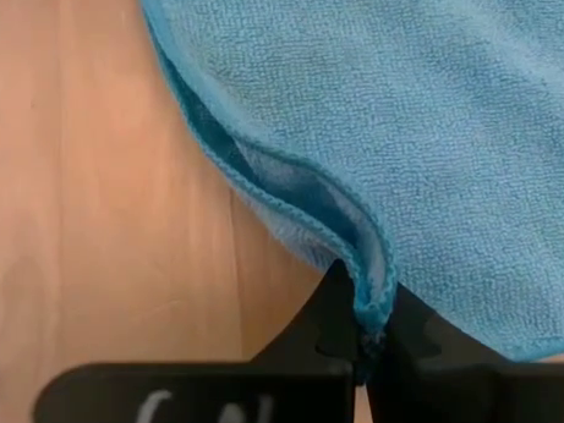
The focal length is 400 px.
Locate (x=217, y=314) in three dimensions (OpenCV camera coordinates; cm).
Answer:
(-1.8, 3.0, 11.8)

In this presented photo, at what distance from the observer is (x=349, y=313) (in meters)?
0.070

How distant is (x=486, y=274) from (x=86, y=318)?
0.121 m

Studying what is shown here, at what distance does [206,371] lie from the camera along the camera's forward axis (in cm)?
3.6

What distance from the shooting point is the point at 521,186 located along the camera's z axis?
132mm

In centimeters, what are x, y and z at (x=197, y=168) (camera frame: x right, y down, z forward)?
(-2.6, -1.3, 12.7)

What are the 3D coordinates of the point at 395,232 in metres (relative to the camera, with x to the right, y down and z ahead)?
(0.037, 0.007, 0.125)

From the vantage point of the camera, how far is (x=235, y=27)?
135 millimetres

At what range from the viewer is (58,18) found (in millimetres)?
130

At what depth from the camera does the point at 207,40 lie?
13.4cm

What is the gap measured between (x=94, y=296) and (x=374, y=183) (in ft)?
0.293

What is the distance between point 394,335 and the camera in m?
0.067

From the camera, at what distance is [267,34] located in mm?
136

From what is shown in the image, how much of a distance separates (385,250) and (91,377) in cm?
7.9

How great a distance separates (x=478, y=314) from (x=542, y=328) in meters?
0.023

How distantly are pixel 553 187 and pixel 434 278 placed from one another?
0.191 ft

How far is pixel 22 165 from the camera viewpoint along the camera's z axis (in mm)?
121
